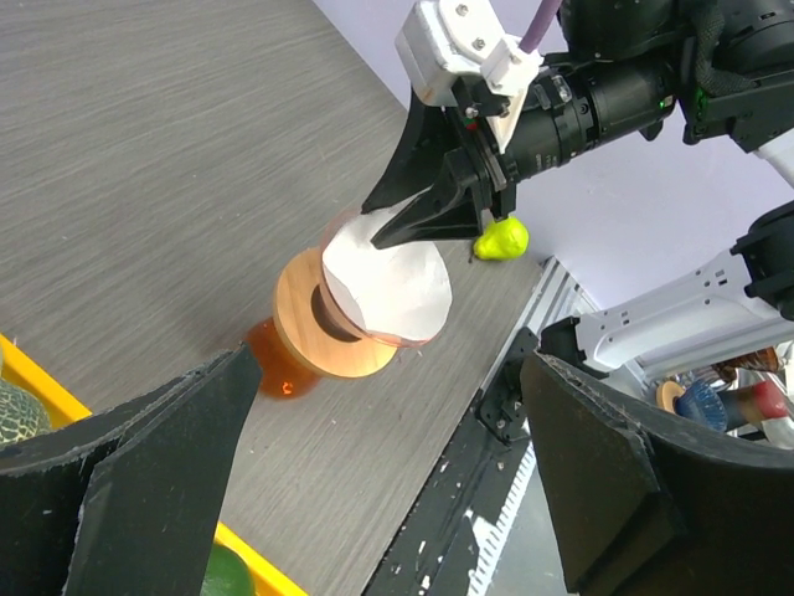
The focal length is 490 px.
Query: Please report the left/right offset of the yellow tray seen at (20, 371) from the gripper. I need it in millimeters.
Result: About 259 millimeters to the left.
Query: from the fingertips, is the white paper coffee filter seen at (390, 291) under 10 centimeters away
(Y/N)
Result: N.
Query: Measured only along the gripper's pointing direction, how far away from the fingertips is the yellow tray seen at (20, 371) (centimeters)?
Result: 9.7 centimeters ahead.
